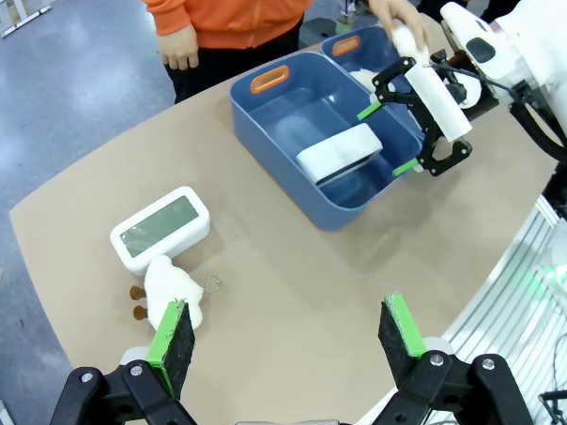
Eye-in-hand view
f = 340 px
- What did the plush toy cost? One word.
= Unknown
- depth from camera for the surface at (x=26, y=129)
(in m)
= 1.541
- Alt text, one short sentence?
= Robot grippers with green-tipped fingers work around a tan table holding blue bins and small white items.
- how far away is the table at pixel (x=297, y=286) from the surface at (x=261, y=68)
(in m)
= 0.352
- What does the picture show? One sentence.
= A tan table holds blue bins with orange handles, a white device with a grey screen and a white plush toy, with black robot grippers around it and a person in orange standing behind.
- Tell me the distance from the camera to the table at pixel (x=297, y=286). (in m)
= 0.478
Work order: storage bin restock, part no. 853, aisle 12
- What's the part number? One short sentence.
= The part number is 853.
